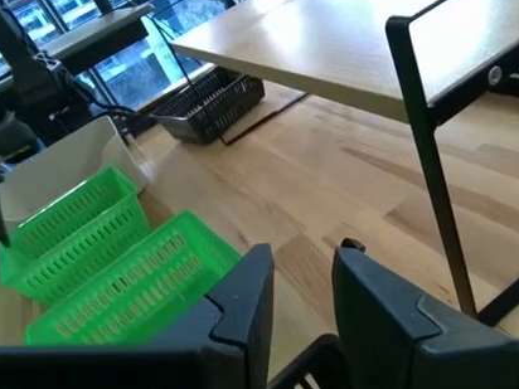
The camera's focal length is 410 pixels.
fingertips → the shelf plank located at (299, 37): 0.219m
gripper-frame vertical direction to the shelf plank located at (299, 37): up
